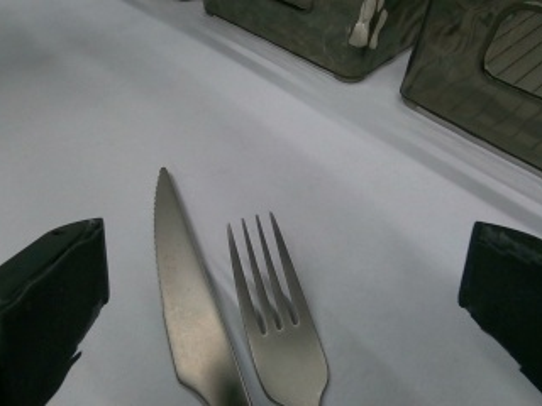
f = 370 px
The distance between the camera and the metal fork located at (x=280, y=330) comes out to 12.8cm.
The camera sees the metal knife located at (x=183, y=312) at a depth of 13.3cm.
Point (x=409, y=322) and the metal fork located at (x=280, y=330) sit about 4.5cm from each other.
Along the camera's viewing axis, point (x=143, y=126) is 20.0cm out.
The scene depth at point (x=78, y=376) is 11.9cm.
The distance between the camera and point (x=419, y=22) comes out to 22.7cm.
